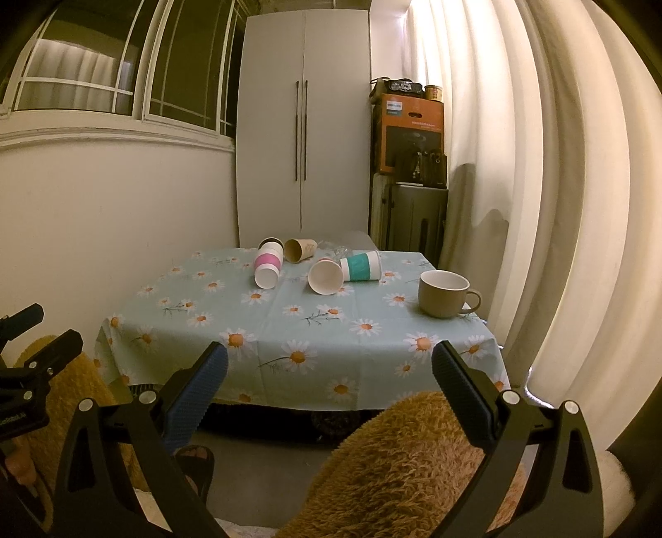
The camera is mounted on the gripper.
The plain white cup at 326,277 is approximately 7.5 cm in width.
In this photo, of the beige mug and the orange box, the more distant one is the orange box.
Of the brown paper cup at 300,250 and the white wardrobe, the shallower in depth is the brown paper cup.
